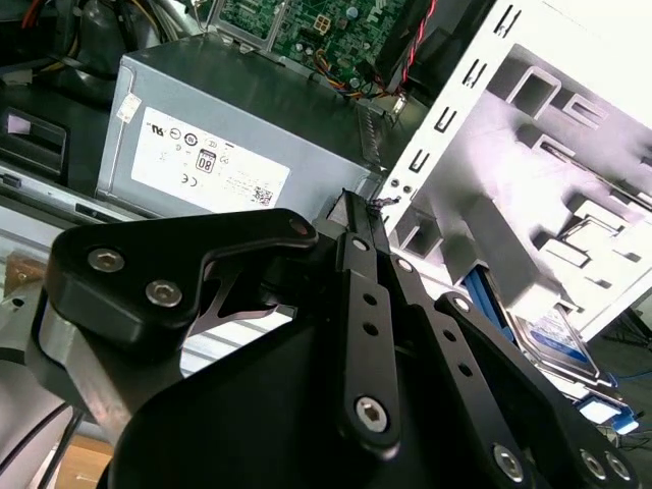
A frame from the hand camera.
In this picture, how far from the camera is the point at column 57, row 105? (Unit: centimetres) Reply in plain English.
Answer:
The camera is separated from the point at column 57, row 105 by 32.2cm.
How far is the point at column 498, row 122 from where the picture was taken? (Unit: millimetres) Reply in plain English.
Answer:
From where the picture was taken, the point at column 498, row 122 is about 344mm away.
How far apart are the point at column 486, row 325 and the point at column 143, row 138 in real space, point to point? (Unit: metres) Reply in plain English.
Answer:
The distance of the point at column 486, row 325 from the point at column 143, row 138 is about 0.183m.
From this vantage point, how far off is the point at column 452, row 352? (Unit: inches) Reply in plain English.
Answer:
The camera is separated from the point at column 452, row 352 by 3.4in.
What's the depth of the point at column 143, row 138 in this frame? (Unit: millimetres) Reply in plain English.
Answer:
The point at column 143, row 138 appears at a camera distance of 205mm.
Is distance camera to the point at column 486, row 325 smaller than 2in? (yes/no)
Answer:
No
